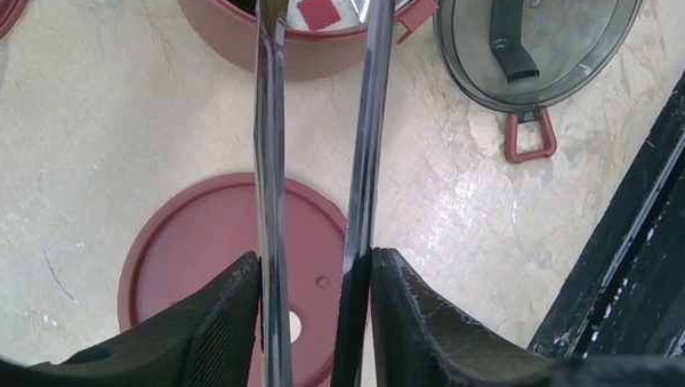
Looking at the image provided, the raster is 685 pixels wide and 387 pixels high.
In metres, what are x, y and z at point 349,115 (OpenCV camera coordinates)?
(0.005, -0.052, 0.324)

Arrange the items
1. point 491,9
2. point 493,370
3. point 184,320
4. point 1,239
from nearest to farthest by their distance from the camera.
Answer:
point 493,370
point 184,320
point 1,239
point 491,9

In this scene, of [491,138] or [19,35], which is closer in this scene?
[19,35]

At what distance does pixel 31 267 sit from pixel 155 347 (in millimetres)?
248

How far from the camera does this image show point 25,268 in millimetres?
276

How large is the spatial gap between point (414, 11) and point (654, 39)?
10.57 inches

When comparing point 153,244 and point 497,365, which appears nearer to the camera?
point 497,365

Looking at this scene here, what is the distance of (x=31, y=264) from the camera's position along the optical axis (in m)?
0.277

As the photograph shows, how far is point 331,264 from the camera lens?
0.313m

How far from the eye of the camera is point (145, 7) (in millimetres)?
298

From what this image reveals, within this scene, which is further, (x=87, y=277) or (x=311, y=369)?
(x=311, y=369)

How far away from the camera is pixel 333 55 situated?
0.260 meters

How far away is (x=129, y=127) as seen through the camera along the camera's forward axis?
0.958 ft

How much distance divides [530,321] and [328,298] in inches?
5.82

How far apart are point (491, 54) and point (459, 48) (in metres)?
0.027

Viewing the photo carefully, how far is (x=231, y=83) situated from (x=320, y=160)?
0.074 m

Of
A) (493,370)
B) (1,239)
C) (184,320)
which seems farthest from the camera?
(1,239)

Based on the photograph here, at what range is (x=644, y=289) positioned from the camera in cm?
36.7

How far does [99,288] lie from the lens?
284 mm

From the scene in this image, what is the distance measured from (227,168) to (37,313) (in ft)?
0.432

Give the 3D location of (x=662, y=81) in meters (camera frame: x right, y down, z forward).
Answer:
(0.259, -0.091, 0.389)

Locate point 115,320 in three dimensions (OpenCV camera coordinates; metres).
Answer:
(-0.130, 0.072, 0.285)

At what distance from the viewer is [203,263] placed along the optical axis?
29.6 cm
